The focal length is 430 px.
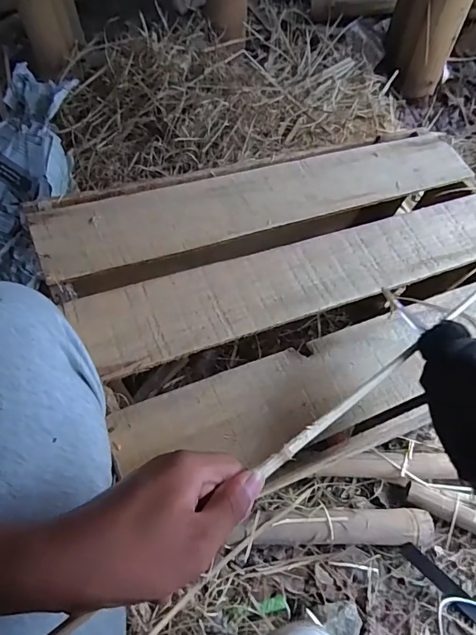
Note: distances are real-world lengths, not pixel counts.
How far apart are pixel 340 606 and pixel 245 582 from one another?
150 millimetres

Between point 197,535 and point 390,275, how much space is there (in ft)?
1.25

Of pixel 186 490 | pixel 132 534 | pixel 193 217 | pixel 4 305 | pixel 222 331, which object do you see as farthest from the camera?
pixel 193 217

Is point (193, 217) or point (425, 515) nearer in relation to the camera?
point (193, 217)

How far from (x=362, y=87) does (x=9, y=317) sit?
1177 mm

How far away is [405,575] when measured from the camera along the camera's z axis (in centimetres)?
70.3

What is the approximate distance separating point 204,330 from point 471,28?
1530 mm

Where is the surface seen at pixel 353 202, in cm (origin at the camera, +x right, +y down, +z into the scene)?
(14.6, -14.7, 56.6)

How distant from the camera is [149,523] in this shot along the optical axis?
21.6cm

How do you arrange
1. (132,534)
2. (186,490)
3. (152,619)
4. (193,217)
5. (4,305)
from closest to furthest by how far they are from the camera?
(132,534) → (186,490) → (4,305) → (193,217) → (152,619)

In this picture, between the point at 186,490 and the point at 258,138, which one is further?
the point at 258,138

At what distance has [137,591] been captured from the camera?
0.669 feet

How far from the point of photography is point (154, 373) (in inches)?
30.54

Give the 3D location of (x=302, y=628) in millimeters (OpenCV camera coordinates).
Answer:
(86, 419, 566)

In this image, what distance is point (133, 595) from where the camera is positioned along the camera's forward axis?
20.4cm

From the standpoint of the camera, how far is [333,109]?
3.693ft

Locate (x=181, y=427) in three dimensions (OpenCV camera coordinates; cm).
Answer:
(-5.0, 9.6, 36.6)

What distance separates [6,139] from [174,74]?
1.328 feet

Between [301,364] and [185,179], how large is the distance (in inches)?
11.05

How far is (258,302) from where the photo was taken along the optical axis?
0.45 m

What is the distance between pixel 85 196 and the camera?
1.623 feet

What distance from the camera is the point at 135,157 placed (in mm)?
991

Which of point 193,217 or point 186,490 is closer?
point 186,490
